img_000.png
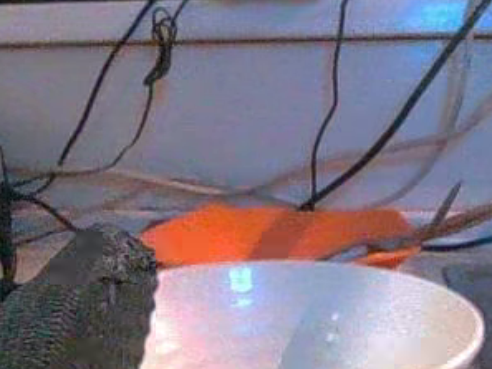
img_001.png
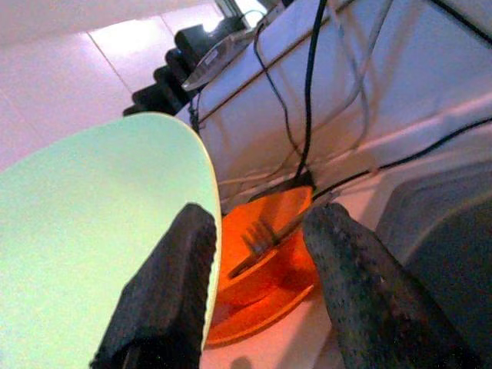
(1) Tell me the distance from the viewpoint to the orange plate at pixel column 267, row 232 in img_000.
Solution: about 508 mm
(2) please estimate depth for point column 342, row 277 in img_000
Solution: about 305 mm
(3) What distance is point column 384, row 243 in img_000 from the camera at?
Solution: about 401 mm
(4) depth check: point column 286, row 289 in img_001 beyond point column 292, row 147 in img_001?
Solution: no
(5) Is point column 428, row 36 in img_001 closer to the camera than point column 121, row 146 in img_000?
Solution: yes
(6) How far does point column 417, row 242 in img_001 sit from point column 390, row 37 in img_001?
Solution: about 203 mm
